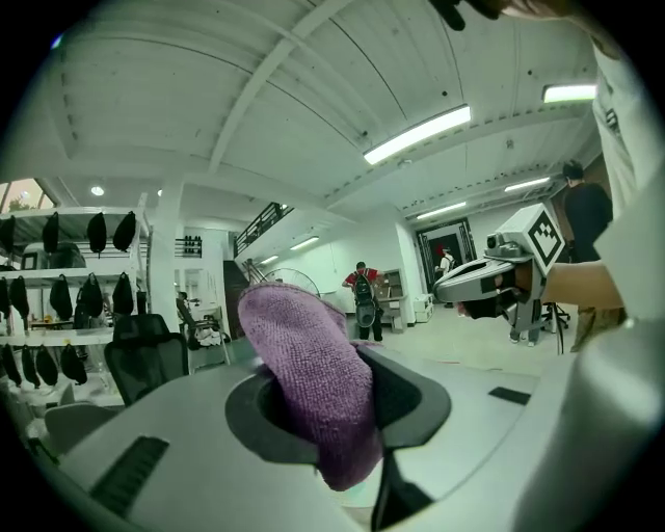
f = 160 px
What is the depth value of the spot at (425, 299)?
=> about 330.0 cm
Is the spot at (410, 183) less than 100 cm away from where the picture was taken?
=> no
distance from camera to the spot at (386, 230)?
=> about 351.0 cm
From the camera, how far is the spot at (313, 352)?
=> about 6.2 cm
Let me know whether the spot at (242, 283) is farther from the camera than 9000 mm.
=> no
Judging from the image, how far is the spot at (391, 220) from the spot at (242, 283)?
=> about 497.2 cm
